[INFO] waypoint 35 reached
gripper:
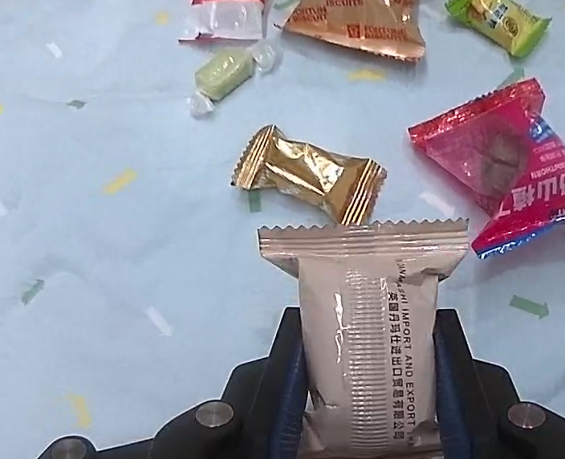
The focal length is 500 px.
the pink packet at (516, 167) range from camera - 14.7cm
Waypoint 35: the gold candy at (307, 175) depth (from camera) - 18.3cm
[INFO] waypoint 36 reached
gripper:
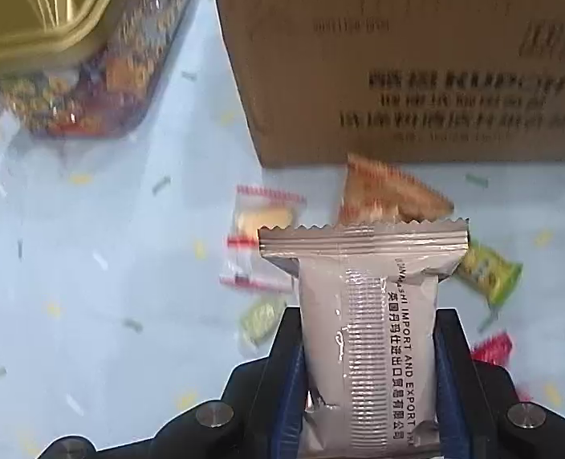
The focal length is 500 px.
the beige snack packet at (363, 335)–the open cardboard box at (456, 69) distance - 16.5cm
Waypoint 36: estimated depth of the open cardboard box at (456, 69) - 21.7cm
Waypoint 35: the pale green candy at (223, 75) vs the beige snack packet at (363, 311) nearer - the beige snack packet
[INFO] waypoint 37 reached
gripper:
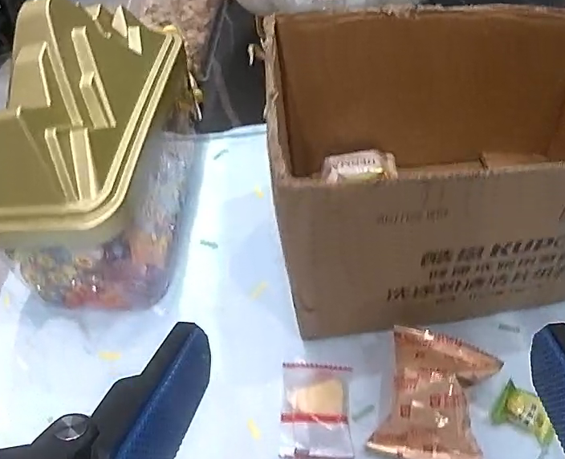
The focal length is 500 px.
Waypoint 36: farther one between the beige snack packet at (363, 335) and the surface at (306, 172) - the surface at (306, 172)
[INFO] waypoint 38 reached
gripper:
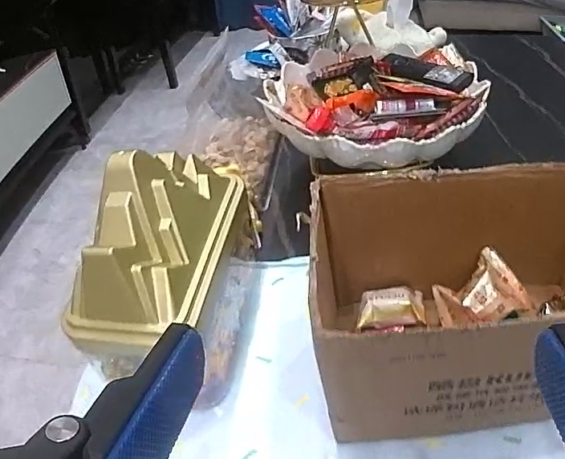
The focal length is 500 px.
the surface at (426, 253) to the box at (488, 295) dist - 6.5cm
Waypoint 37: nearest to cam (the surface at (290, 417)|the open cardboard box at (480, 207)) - the open cardboard box at (480, 207)
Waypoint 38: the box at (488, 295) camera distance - 37.7cm
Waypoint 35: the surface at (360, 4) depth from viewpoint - 18.9cm
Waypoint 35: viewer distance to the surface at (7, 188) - 22.4cm
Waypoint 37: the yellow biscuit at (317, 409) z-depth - 27.8cm
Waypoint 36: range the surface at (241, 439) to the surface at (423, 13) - 17.9cm
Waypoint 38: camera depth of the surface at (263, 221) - 59.8cm
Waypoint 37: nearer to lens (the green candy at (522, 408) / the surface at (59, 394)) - the green candy at (522, 408)
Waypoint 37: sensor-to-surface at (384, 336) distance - 31.3cm
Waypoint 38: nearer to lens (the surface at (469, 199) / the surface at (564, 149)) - the surface at (469, 199)
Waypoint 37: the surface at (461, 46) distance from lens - 30.0cm
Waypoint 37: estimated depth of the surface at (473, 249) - 23.7cm
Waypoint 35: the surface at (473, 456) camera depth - 6.7cm
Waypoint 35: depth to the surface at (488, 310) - 16.4cm
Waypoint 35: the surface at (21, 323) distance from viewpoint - 20.0cm
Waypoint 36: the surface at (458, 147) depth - 28.1cm
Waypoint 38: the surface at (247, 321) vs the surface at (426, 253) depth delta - 6.5cm
